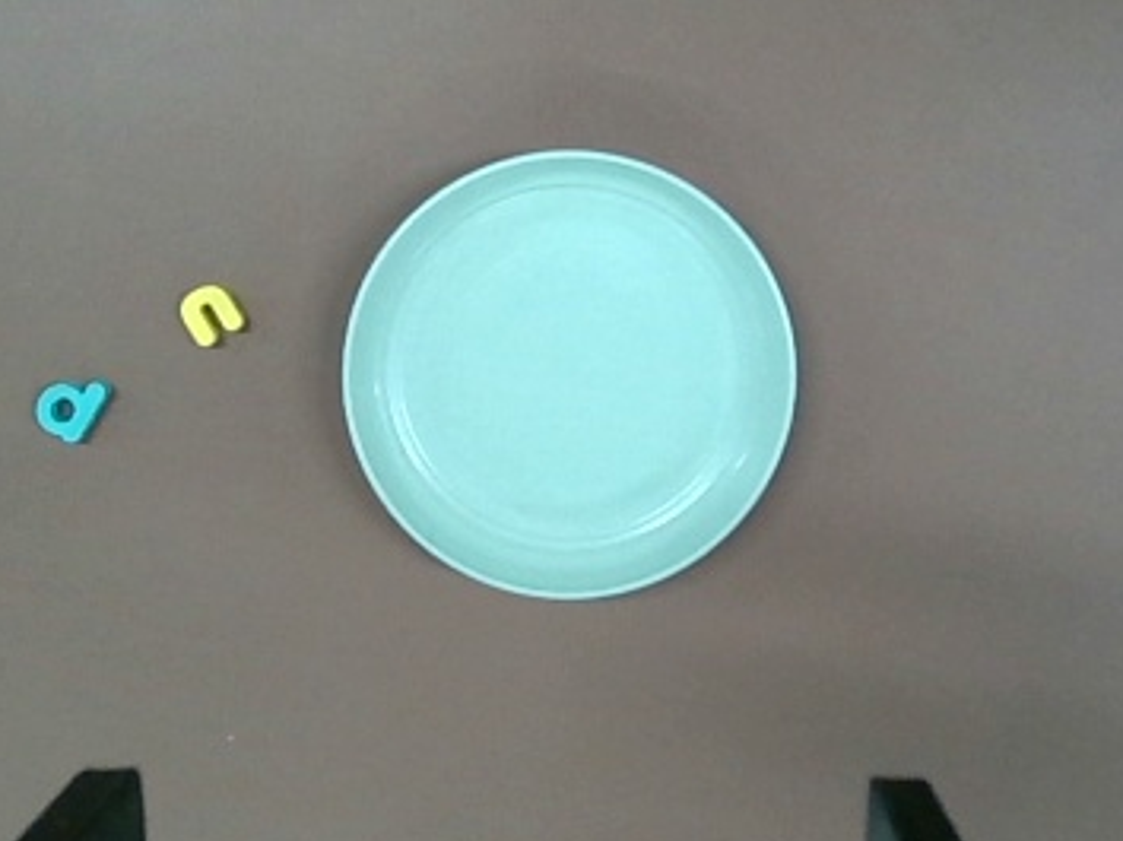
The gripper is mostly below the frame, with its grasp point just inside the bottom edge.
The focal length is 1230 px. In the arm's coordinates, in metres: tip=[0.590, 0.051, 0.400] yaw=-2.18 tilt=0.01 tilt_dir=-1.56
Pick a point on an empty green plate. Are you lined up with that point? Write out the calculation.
Empty green plate: at (566, 372)
Spot straight below the gripper: (557, 393)
Error right in the image ≈ 0.003 m
Error up in the image ≈ 0.009 m
Image right, in the arm's axes = (cos(yaw), sin(yaw)) = (cos(-2.18), sin(-2.18)) = (-0.572, -0.820)
Image up, in the arm's axes = (-sin(yaw), cos(yaw)) = (0.820, -0.572)
Move = error right * image right + error up * image up = 0.003 * (-0.572, -0.820) + 0.009 * (0.820, -0.572) = (0.006, -0.008) m
Goal = tip + move = (0.590, 0.051) + (0.006, -0.008) = (0.596, 0.043) m
Distance to move = sqrt(0.006^2 + (-0.008)^2) = 0.010 m
Lined up (within 0.02 m)? 0.010 < 0.02, so yes
